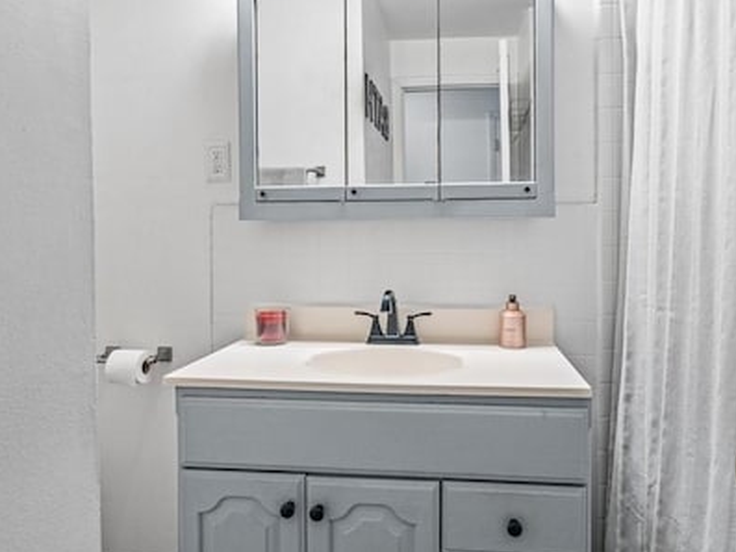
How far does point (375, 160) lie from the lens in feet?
5.17

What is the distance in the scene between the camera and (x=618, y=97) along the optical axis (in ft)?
4.82

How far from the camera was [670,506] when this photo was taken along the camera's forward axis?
115 centimetres

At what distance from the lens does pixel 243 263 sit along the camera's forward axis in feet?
5.62

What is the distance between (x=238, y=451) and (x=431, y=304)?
0.66 m

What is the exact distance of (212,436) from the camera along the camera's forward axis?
127 centimetres

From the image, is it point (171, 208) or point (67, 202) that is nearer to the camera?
point (67, 202)

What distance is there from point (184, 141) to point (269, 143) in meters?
0.29

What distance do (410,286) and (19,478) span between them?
122 centimetres

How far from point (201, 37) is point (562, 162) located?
1141 mm

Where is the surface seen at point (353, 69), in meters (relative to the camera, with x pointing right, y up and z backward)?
(-0.04, 0.60, -1.57)

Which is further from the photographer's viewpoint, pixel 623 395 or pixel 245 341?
pixel 245 341

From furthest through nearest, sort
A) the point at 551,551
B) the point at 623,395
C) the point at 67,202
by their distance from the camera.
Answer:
the point at 623,395 → the point at 551,551 → the point at 67,202

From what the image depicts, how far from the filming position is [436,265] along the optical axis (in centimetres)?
160

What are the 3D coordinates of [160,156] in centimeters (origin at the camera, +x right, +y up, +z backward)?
(-63, 37, -174)

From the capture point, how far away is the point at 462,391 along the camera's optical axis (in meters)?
1.16

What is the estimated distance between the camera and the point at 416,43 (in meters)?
1.53

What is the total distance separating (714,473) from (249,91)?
4.76ft

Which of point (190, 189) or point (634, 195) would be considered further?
point (190, 189)

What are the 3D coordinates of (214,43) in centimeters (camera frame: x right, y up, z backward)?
(-46, 71, -168)

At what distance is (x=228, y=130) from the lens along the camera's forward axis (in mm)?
1691

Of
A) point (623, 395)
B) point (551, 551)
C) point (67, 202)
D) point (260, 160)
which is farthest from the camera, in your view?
point (260, 160)

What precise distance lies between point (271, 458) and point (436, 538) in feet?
1.28
